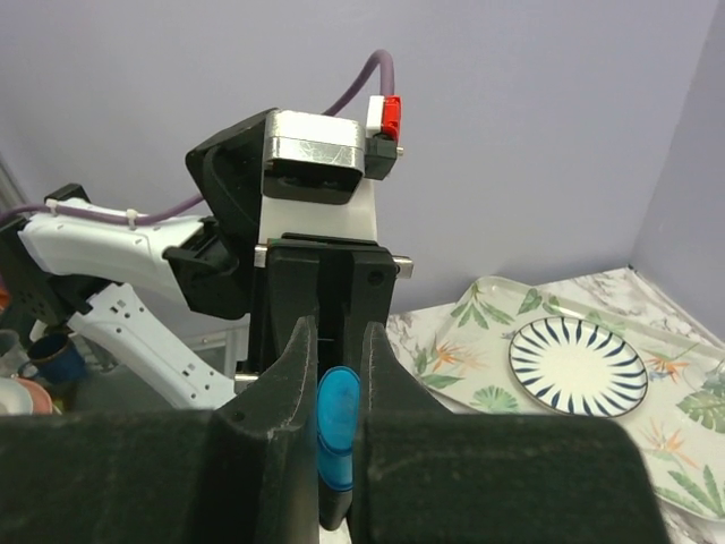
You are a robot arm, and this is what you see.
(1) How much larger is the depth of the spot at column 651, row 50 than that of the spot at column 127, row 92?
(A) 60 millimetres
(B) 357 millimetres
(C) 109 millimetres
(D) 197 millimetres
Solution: C
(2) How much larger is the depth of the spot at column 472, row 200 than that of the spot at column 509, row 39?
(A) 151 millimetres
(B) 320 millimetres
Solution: A
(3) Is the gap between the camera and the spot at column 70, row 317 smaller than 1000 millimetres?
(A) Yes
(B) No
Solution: A
